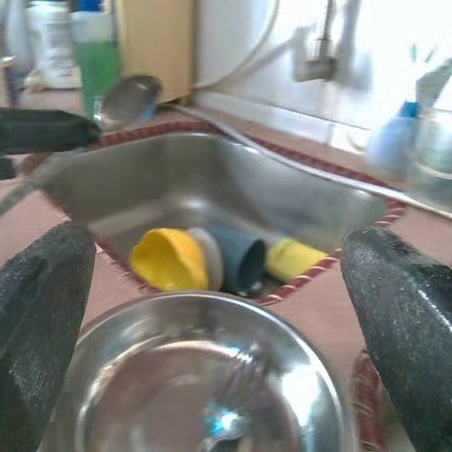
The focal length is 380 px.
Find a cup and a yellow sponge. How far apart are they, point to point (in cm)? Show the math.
Cup: at (242, 250), depth ≈ 48.3 cm
Yellow sponge: at (290, 258), depth ≈ 53.4 cm
Difference across the image ≈ 7.6 cm
Depth difference = 53.4 - 48.3 = 5.1 cm
Distance = √(difference across the image² + depth difference²) = √(7.6² + 5.1²) = 9.2 cm
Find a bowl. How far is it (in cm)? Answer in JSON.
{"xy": [152, 360], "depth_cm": 22.1}
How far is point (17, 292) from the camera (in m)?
0.064
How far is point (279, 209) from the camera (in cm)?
57.8
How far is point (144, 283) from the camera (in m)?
0.291
